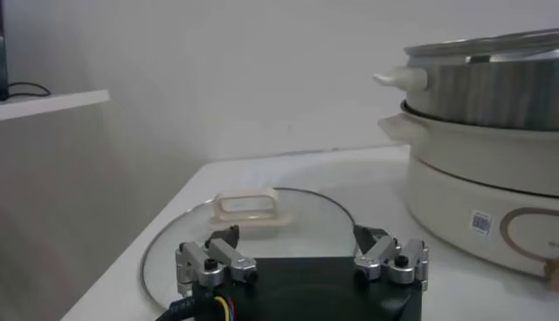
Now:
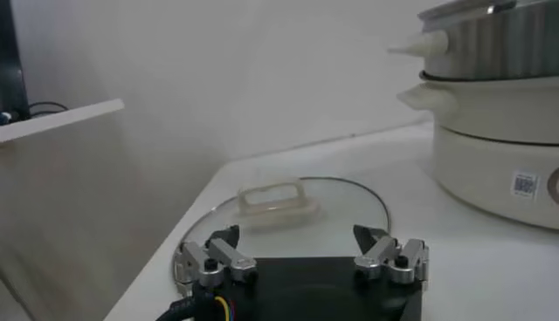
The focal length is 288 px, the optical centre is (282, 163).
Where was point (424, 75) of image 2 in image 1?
[404, 106]
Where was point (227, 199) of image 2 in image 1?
[204, 202]
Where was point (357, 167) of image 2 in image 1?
[335, 184]
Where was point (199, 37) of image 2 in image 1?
[193, 36]
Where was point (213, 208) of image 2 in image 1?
[188, 210]
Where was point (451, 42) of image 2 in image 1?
[430, 81]
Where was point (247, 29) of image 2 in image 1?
[242, 34]
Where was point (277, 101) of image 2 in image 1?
[264, 108]
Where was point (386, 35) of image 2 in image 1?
[376, 58]
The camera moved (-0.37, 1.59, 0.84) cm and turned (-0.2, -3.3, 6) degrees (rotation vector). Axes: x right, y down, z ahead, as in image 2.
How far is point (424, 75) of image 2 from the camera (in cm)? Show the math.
Same point in image 1: (404, 106)
Lens distortion: small
Without the rotation = (404, 106) rotated by (0.2, 3.3, -6) degrees = (417, 90)
Shift in y = 90 - 75 = 15 px
Pixels from centre = 90 - 163 = -73 px
Depth = (focal length × move down - pixels from centre × move ahead) / shift = (288 × 1.59 - (-73) × 0.84) / 15 = (457.92 - (-61.32)) / 15 = 519.24 / 15 = 34.6 cm
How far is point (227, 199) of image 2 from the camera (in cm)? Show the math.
Same point in image 1: (204, 202)
Lens distortion: small
Without the rotation = (204, 202) rotated by (0.2, 3.3, -6) degrees = (226, 207)
Shift in y = 207 - 199 = 8 px, too small to triangulate
Depth ≈ 52.0 cm
